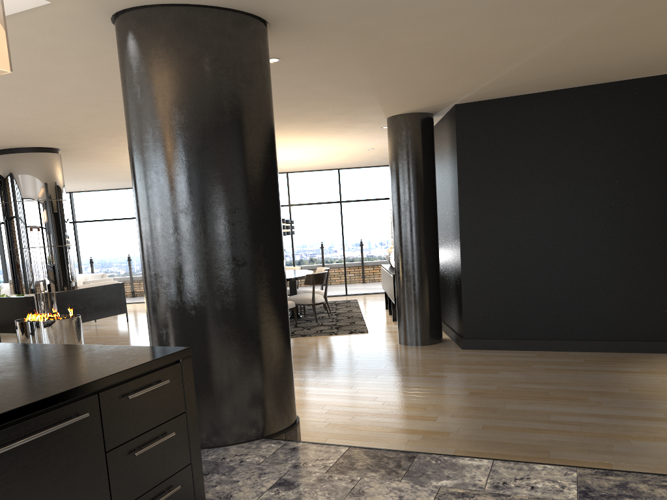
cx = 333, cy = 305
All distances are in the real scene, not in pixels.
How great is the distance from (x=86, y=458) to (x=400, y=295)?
5.57m

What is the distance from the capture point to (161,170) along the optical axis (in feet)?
10.6

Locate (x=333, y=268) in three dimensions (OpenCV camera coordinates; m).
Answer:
(0.01, -0.80, 12.54)

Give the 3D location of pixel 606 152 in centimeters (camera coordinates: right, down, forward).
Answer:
(275, -153, 579)

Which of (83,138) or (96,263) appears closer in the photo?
(83,138)

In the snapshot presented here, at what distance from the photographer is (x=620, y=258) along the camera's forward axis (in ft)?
19.3

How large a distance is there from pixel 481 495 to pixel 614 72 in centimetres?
448

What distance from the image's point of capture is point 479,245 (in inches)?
252

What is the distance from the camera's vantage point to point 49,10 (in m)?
3.09

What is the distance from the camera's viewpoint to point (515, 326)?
6.38 m

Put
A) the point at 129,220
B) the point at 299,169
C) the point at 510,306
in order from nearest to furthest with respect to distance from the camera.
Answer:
the point at 510,306 < the point at 299,169 < the point at 129,220

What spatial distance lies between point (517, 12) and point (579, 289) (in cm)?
332

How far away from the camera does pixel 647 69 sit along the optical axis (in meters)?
5.31

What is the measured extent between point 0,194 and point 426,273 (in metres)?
5.51

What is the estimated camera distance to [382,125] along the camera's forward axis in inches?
290

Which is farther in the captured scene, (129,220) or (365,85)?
(129,220)

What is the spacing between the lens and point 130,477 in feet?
6.12

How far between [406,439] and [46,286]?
5589 millimetres

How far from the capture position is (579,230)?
5.99 m

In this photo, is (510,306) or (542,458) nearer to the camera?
(542,458)

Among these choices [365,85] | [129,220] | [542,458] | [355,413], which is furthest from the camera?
[129,220]

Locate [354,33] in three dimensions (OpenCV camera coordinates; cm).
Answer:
(13, -179, 378)

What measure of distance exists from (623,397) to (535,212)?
233 cm
